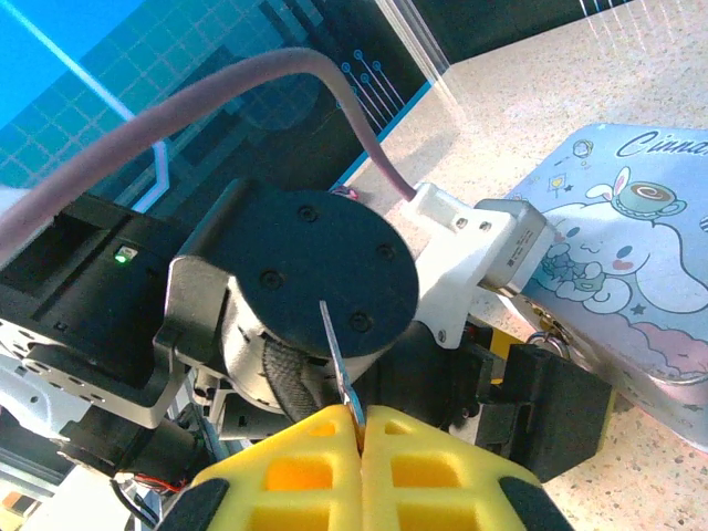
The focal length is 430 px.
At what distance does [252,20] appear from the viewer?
723 mm

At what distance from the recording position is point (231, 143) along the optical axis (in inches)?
29.26

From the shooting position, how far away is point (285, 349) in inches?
4.47

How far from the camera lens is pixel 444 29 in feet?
2.67

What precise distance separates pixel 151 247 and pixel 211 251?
0.206 ft

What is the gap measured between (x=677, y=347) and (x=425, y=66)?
32.90 inches

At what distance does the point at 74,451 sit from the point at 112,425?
0.04 m

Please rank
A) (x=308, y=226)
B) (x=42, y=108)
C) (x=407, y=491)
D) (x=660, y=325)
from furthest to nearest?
(x=42, y=108), (x=660, y=325), (x=308, y=226), (x=407, y=491)

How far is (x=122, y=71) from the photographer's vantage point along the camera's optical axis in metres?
0.65

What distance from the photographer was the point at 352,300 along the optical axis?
0.12 metres

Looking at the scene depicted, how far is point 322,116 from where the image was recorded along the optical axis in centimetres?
81.1

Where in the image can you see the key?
(337,358)

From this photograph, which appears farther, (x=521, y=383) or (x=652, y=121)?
(x=652, y=121)

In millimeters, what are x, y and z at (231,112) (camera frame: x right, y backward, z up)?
(-211, -734, 268)

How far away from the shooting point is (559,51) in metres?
0.58

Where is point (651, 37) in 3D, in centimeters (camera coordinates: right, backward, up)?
(31.6, -45.8, 24.9)

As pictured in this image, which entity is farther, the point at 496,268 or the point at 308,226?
the point at 496,268

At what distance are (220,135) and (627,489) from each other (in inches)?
28.31
